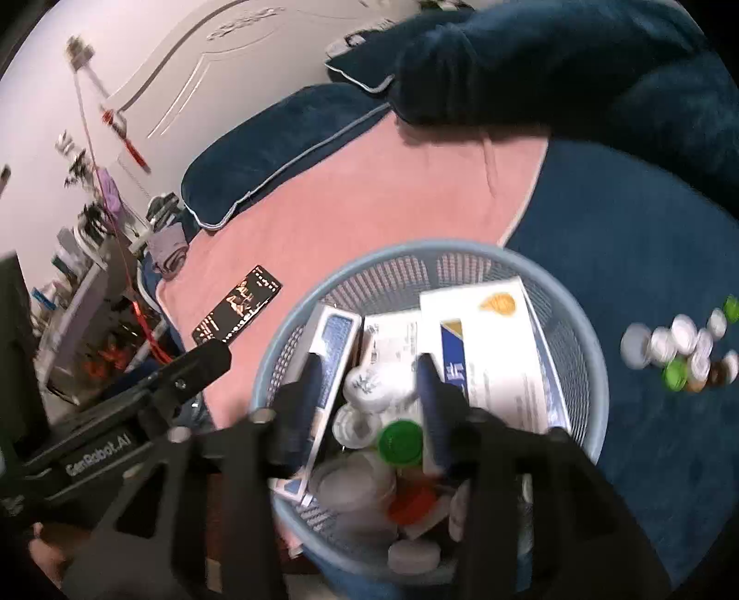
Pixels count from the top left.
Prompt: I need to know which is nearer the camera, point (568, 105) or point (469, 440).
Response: point (469, 440)

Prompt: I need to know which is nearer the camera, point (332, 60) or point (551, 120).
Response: point (551, 120)

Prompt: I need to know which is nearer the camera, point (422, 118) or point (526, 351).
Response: point (526, 351)

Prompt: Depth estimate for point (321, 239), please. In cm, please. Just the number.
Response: 42.0

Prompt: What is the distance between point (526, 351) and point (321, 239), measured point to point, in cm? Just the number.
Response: 34.6

